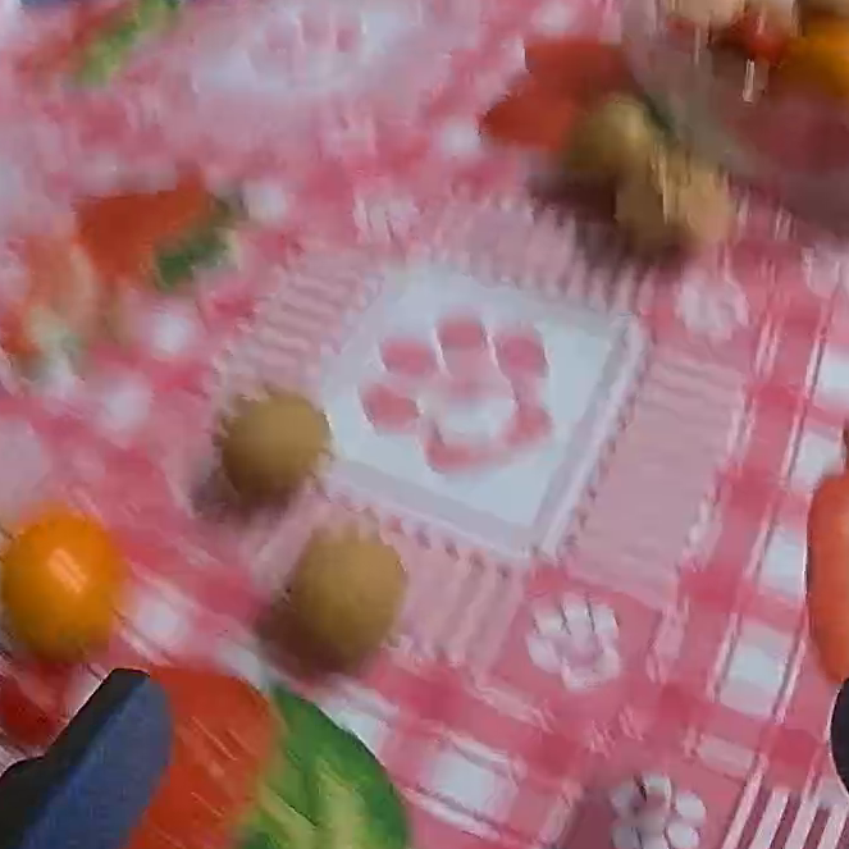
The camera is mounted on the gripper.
The width across the small brown kiwi-like fruit at (273, 441) works out to 1.1 inches.
From where the picture was taken, the small brown kiwi-like fruit at (273, 441) is about 6.6 inches away.
